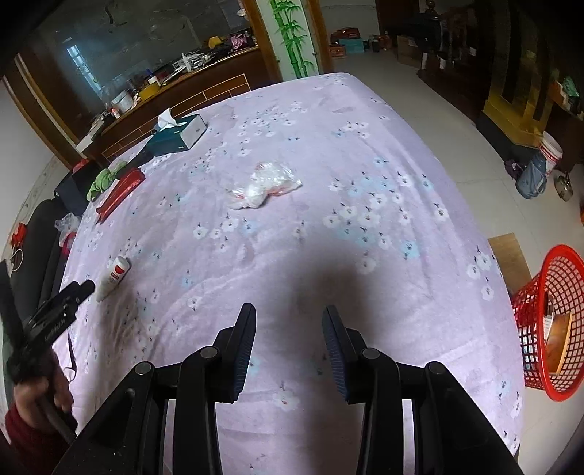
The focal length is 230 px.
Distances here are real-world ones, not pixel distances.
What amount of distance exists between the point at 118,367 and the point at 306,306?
304 millimetres

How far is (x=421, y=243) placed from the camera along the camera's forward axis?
0.21 meters

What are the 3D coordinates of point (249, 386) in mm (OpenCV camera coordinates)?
(-38, 135, 193)

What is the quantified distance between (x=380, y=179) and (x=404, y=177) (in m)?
0.04

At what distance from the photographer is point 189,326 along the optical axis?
0.24 metres

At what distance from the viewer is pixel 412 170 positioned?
0.26 meters

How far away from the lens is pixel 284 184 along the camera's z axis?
0.28 m

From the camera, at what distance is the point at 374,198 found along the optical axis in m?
0.26

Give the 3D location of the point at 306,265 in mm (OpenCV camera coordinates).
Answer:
(19, 15, 241)

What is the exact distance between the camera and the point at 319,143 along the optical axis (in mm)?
337

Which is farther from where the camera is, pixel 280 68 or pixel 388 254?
pixel 280 68

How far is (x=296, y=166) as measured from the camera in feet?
1.05

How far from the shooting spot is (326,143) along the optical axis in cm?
33.1

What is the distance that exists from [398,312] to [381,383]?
0.15 metres

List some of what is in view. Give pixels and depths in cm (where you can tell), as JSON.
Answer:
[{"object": "brown board", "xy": [511, 259]}, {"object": "green cloth", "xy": [104, 180], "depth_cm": 48.7}, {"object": "purple flowered tablecloth", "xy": [329, 153], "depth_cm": 31.9}, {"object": "red mesh basket", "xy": [548, 325]}, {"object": "teal tissue box", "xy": [179, 135], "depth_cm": 40.1}, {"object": "red label", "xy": [119, 269], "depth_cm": 29.5}]

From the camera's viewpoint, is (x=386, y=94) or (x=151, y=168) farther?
(x=386, y=94)

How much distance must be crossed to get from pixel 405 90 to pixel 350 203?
254.0 cm

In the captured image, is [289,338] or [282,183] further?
[282,183]
